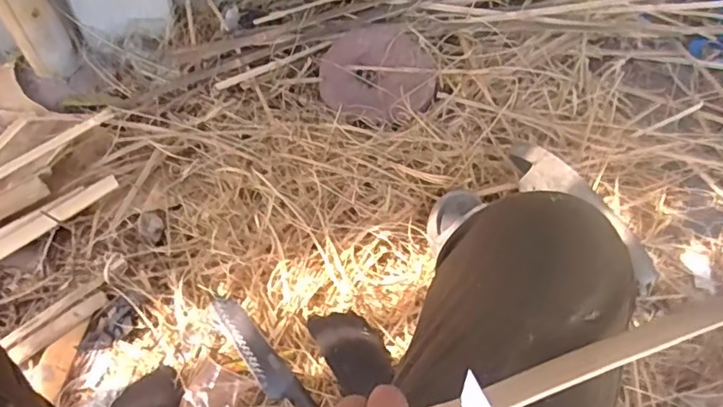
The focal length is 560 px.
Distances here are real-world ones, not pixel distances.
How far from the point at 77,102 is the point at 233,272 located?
494 millimetres

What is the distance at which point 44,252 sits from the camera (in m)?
0.885

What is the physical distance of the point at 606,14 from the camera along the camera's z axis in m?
1.176

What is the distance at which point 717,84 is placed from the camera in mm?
1120

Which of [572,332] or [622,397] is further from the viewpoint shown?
[622,397]

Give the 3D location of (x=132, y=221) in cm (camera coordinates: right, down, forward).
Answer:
(-37.2, 2.9, 91.9)

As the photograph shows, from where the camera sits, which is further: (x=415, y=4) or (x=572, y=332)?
(x=415, y=4)

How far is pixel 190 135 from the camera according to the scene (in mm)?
988

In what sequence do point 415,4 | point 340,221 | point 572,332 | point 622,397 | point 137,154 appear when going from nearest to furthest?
1. point 572,332
2. point 622,397
3. point 340,221
4. point 137,154
5. point 415,4

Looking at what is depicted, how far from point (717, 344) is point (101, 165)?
101.4cm

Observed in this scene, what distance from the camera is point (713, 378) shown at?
2.569 feet

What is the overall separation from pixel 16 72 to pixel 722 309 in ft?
3.932

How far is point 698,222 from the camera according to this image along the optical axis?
36.58 inches

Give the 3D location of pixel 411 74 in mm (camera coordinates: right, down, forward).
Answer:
(88, -226, 985)

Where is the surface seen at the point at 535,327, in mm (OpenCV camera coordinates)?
(106, 75, 341)

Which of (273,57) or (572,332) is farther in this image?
(273,57)

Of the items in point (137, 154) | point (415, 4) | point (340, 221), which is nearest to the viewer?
point (340, 221)

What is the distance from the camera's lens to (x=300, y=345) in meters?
0.795

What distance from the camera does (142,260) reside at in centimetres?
86.9

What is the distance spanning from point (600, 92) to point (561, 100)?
0.085 metres

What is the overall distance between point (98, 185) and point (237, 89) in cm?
29.5

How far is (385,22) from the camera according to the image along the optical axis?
1090 mm

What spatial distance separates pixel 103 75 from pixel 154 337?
0.556 metres
